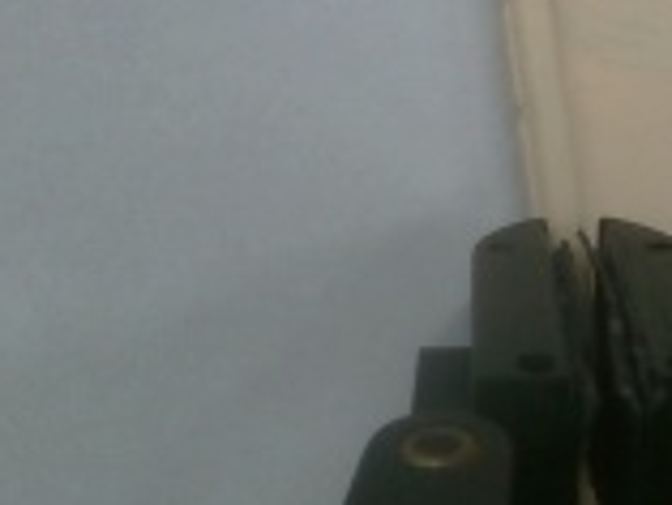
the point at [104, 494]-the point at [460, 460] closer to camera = the point at [460, 460]
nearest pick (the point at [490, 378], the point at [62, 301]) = the point at [490, 378]
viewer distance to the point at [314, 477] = 10.9 cm
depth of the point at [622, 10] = 10.7 cm
